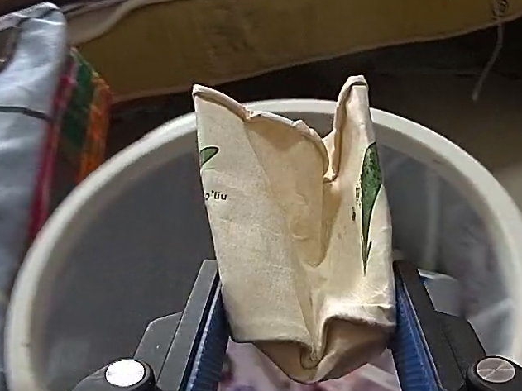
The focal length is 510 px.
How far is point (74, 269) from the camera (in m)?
0.241
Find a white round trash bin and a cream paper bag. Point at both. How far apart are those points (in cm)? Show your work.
White round trash bin: pixel (118, 256), depth ~ 26.7 cm
Cream paper bag: pixel (298, 203), depth ~ 12.3 cm
Gap in the image plane ~ 11.0 cm
Depth gap = 26.7 - 12.3 = 14.4 cm
Distance = sqrt(gap in the image plane**2 + depth gap**2) = sqrt(11.0**2 + 14.4**2) = 18.1 cm
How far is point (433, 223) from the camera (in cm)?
27.4
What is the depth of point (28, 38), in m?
0.417
